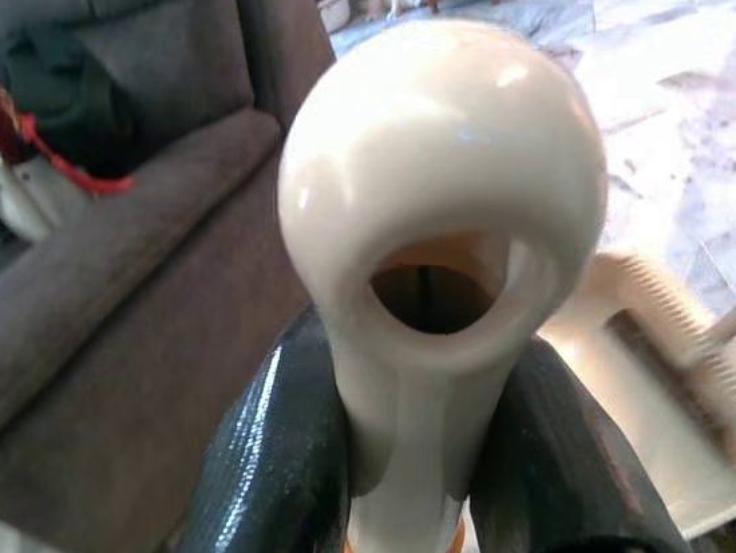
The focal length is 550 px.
| pixel (632, 304)-to-pixel (76, 93) depth gap | 24.2 centimetres |
| dist pixel (55, 98) to pixel (573, 269) | 90.7 centimetres |
| pixel (640, 295) camera depth | 54.4 centimetres |
| spatial distance pixel (632, 304) to pixel (430, 461) | 54.9 centimetres |
| pixel (14, 277) observed depth | 72.7 centimetres |
| pixel (430, 461) camera distance | 7.0 centimetres |
